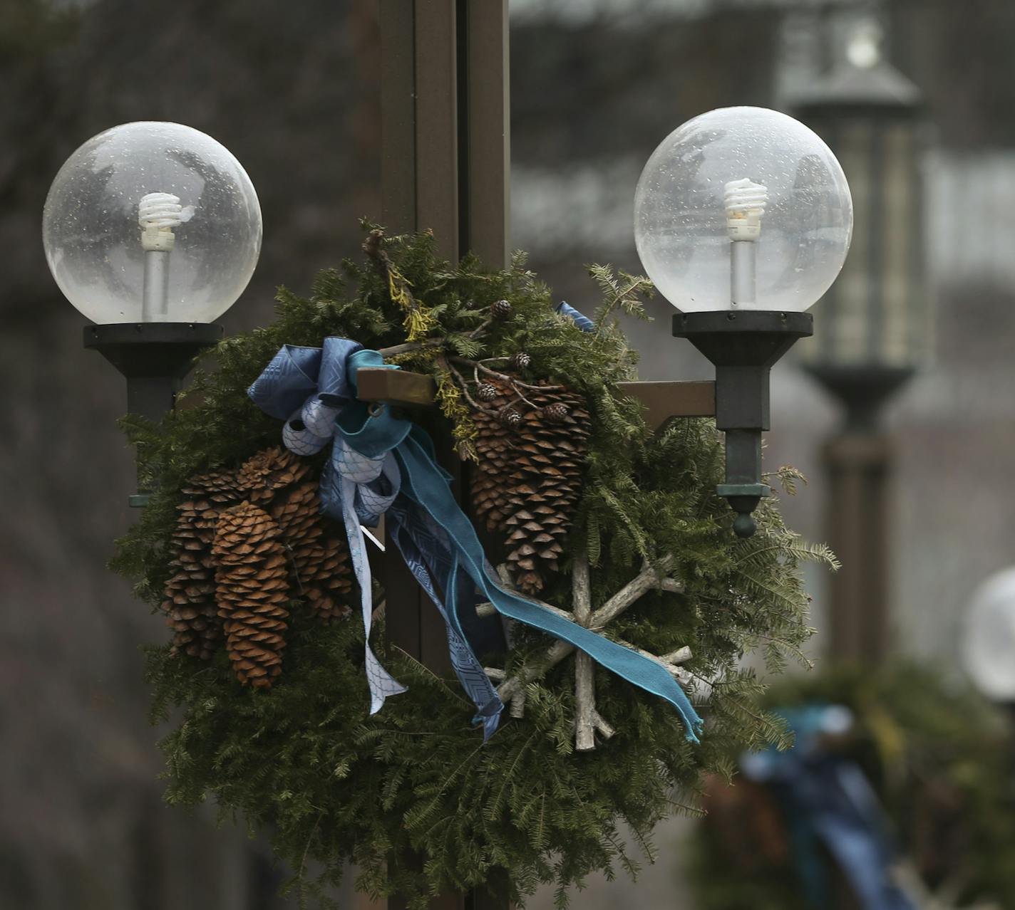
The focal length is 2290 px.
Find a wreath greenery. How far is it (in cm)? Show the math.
Pixel: (428, 725)
Opposite edges: (361, 888), (615, 274)
Apparent size = √((615 − 361)² + (888 − 274)²) = 664 px
True size ≈ 87.0 cm
Distance = focal length × true size ÷ apparent size = 2290 × 87.0 ÷ 664 = 300.0 cm
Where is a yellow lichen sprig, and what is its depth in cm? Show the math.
Pixel: (457, 415)
Opposite edges: (442, 370), (473, 460)
Apparent size = √((473 − 442)² + (460 − 370)²) = 95 px
True size ≈ 12.1 cm
Distance = focal length × true size ÷ apparent size = 2290 × 12.1 ÷ 95 = 291.7 cm
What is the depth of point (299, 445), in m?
3.02
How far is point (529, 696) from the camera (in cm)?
292.9
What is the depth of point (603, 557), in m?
2.96
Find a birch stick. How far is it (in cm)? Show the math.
Pixel: (584, 659)
Opposite edges: (581, 551), (586, 750)
Apparent size = √((586 − 581)² + (750 − 551)²) = 199 px
True size ≈ 25.5 cm
Distance = focal length × true size ÷ apparent size = 2290 × 25.5 ÷ 199 = 293.4 cm
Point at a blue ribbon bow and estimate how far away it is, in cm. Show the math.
Pixel: (416, 520)
Opposite edges: (273, 359), (693, 740)
Apparent size = √((693 − 273)² + (740 − 359)²) = 567 px
True size ≈ 73.4 cm
Distance = focal length × true size ÷ apparent size = 2290 × 73.4 ÷ 567 = 296.4 cm
